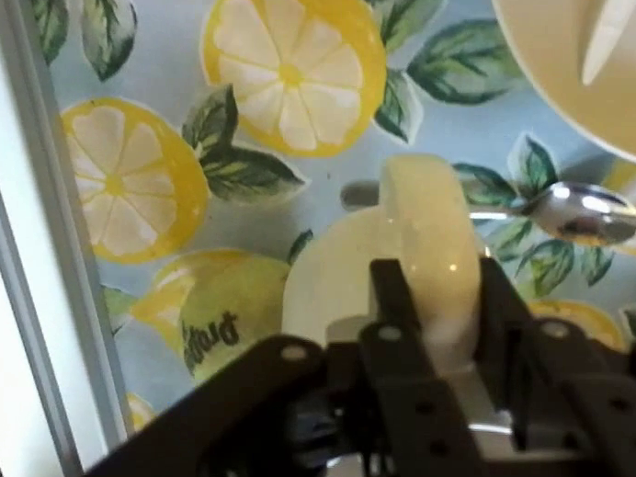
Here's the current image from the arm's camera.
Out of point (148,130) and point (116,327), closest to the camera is point (148,130).
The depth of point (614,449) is 3.5 in.
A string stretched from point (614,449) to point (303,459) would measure 2.2 in.
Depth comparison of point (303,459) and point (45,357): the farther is point (45,357).
